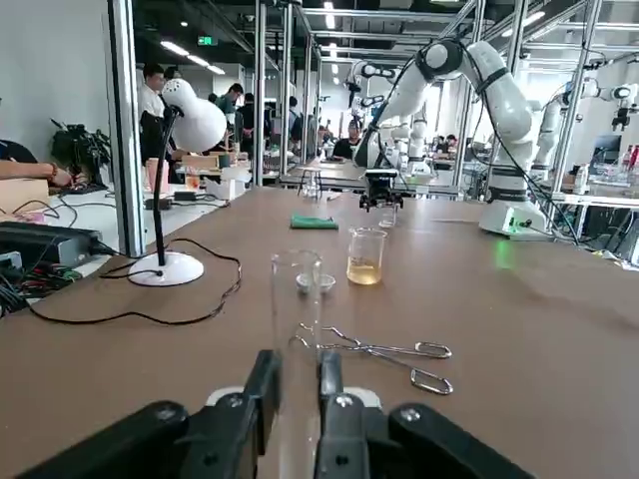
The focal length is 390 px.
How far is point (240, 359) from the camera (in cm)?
48.6
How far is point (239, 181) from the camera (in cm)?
183.3
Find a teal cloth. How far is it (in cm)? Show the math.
Location: (301, 222)
Edges: (290, 220), (336, 224)
Size in the image = sqrt((336 - 290)^2 + (224 - 220)^2) = 46 px
True size ≈ 14.3 cm
Distance from the camera = focal length * true size / size in the image = 390 * 14.3 / 46 = 121.2 cm
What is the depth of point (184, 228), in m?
1.110
